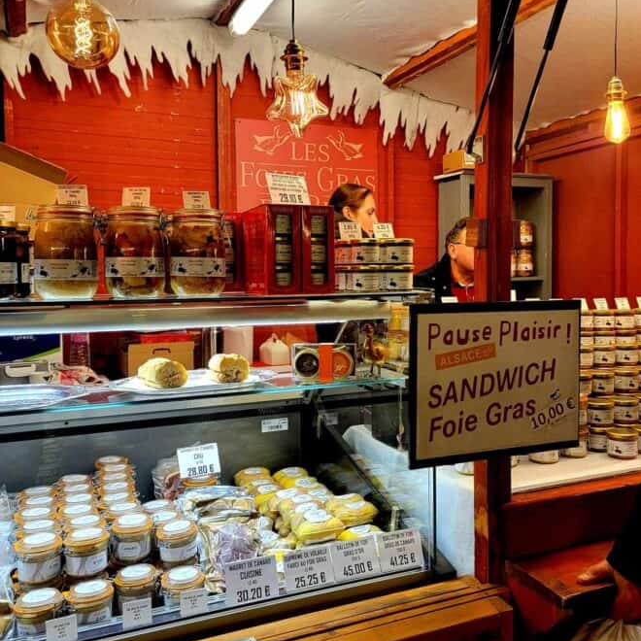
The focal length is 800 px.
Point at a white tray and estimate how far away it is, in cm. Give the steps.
Location: (189, 387)
Edges: (106, 387), (273, 374)
Apparent size = sqrt((273 - 106)**2 + (387 - 374)**2) = 168 px
Physical size ~ 32.6 cm
Distance from the camera = focal length * physical size / apparent size = 800 * 32.6 / 168 = 155.2 cm
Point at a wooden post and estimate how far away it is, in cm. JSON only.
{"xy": [494, 216], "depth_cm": 153.6}
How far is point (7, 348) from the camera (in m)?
2.211
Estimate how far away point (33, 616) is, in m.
1.337
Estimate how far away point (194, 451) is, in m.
1.786
